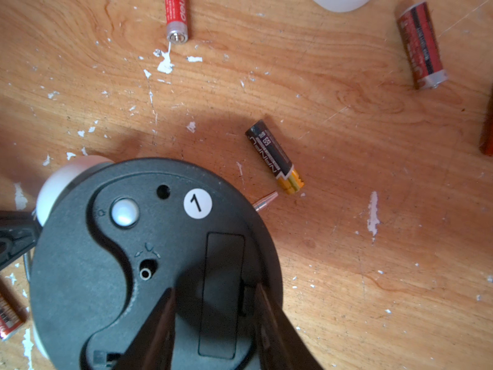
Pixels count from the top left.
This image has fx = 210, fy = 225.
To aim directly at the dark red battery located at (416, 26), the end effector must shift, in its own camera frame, up.
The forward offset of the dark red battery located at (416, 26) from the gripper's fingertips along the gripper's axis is four inches.
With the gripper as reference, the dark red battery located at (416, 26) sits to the right.
